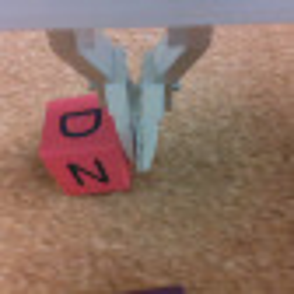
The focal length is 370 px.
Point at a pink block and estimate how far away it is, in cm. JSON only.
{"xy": [82, 148], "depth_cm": 15.9}
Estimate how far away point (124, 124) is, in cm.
22.2
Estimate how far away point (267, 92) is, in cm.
23.6
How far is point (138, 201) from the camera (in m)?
0.188
